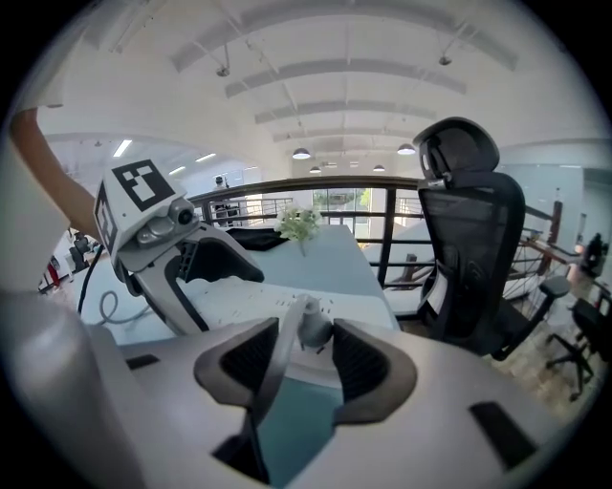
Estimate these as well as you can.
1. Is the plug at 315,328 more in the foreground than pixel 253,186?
Yes
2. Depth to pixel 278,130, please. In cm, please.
Approximately 416.6 cm
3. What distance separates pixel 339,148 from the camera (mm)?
Approximately 4988 mm
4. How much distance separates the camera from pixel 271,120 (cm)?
Approximately 358.1 cm
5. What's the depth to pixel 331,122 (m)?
Approximately 3.833 m
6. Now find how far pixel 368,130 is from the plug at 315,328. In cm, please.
Approximately 601.0 cm
